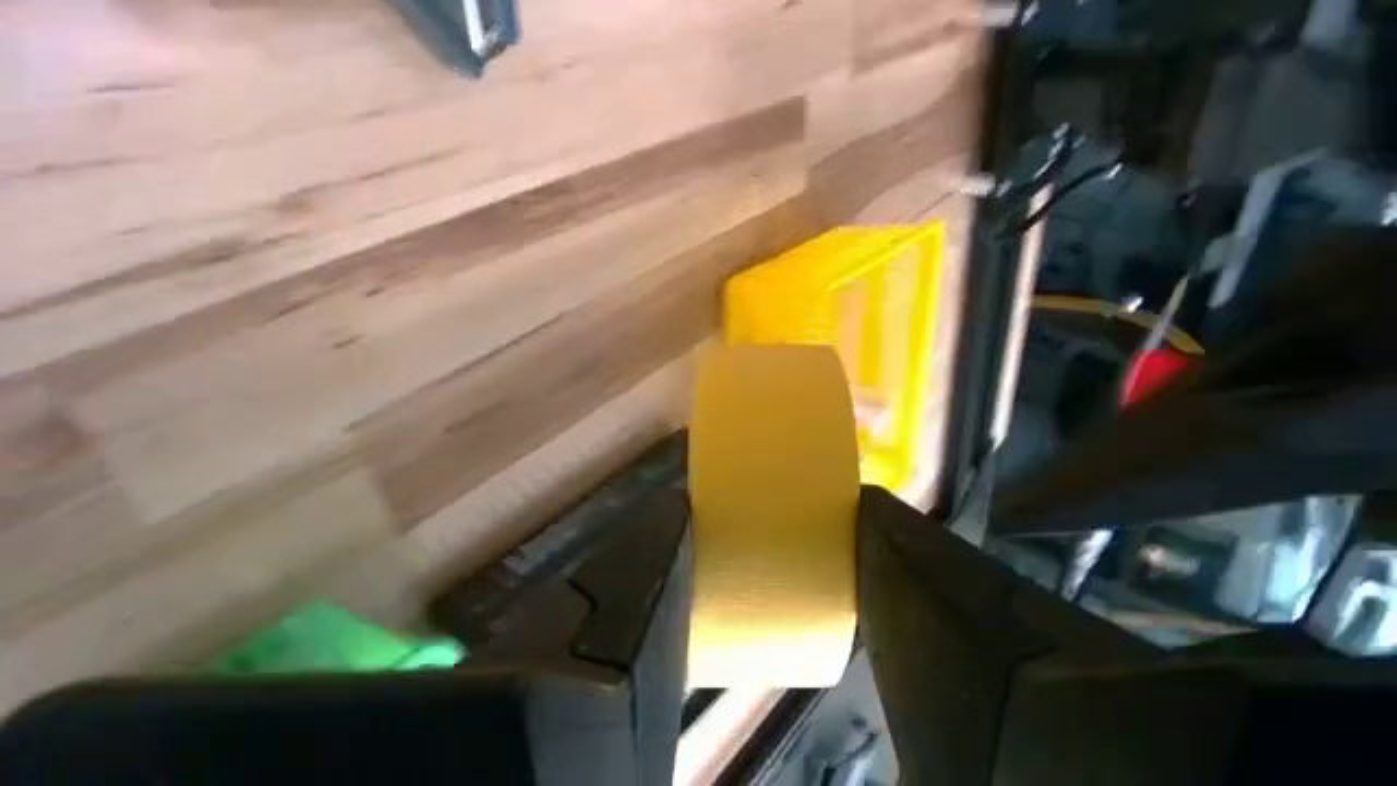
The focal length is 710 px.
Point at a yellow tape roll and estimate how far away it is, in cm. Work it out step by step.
Location: (773, 448)
Edge pixels: (772, 687), (775, 346)
Size in the image = √((775 − 772)² + (687 − 346)²) = 341 px
Actual size ≈ 5.3 cm
Distance from the camera = focal length × actual size / size in the image = 710 × 5.3 / 341 = 11.0 cm
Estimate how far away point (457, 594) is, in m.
0.23
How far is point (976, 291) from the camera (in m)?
0.55
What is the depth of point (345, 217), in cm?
17.6
